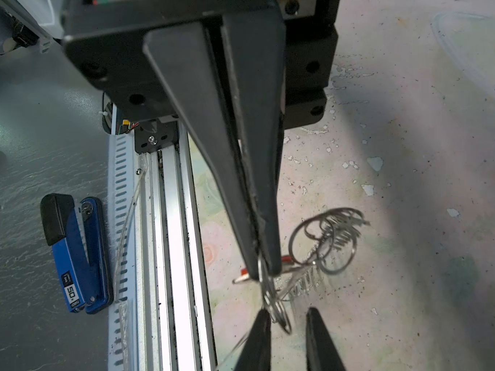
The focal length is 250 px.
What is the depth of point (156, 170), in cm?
38.6
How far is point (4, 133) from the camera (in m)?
0.481
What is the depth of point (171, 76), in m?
0.079
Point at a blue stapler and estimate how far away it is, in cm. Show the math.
Position in the image: (75, 251)
Opposite edges: (69, 194), (84, 309)
Span in the image = √((84 - 69)² + (309 - 194)²) = 116 px
Actual span ≈ 14.7 cm
Depth = focal length × actual span / span in the image = 250 × 14.7 / 116 = 31.7 cm
